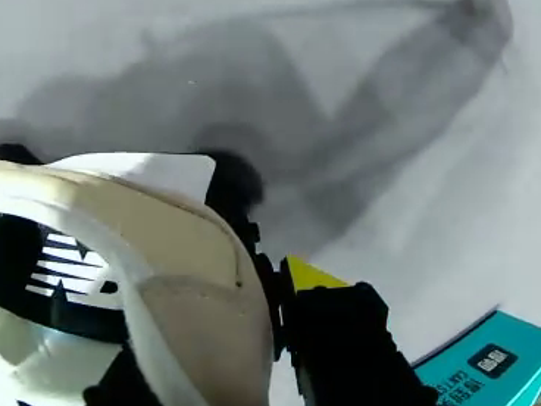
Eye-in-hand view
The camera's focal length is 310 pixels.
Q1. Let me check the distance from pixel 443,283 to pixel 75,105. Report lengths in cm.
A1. About 40 centimetres.

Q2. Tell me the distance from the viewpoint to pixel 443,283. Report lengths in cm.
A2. About 31 centimetres.

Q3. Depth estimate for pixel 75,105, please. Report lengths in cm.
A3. About 18 centimetres.

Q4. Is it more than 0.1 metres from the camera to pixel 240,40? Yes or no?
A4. Yes.

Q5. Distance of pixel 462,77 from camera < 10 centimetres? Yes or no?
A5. No.

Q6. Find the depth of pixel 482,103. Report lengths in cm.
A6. About 30 centimetres.

